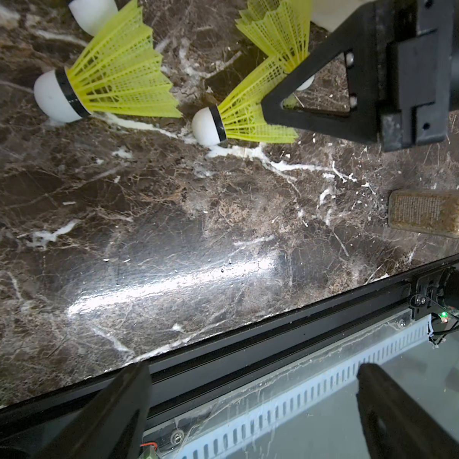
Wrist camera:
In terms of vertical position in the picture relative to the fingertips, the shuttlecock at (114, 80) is further up.
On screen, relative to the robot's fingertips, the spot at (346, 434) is lower.
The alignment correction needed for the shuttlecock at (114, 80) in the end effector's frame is 7.9cm left and 9.3cm up.
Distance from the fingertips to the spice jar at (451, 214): 31.1cm.
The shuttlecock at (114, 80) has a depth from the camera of 14.8cm.
